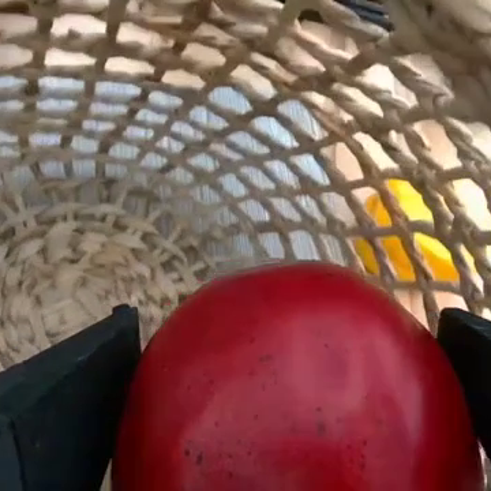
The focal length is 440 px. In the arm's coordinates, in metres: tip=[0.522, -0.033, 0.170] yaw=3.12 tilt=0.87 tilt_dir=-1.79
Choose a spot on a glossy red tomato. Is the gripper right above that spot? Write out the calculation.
Glossy red tomato: at (295, 397)
Going straight down, the gripper lands at: (297, 323)
Offset right in the picture ≈ -0.010 m
Offset up in the picture ≈ -0.022 m
Picture right, in the arm's axes = (cos(yaw), sin(yaw)) = (cos(3.12), sin(3.12)) = (-1.000, 0.022)
Picture up, in the arm's axes = (-sin(yaw), cos(yaw)) = (-0.022, -1.000)
Move = offset right · picture right + offset up · picture up = -0.010 · (-1.000, 0.022) + (-0.022) · (-0.022, -1.000) = (0.010, 0.022) m
Target = tip + move = (0.522, -0.033) + (0.010, 0.022) = (0.532, -0.011) m
Distance to move = √(0.010² + 0.022²) = 0.024 m
Lined up (within 0.02 m)? 0.024 ≥ 0.02, so no
